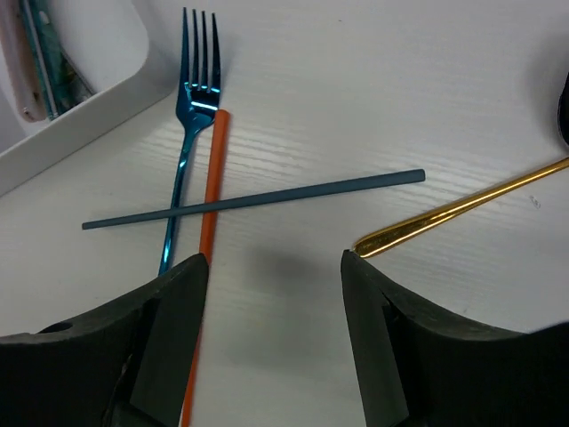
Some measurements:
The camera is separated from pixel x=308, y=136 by 0.190 m.
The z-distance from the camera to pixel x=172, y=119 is 0.197 m.
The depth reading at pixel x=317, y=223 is 0.193 m.
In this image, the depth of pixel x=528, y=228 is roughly 0.182 m.
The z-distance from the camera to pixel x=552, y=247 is 0.181 m.
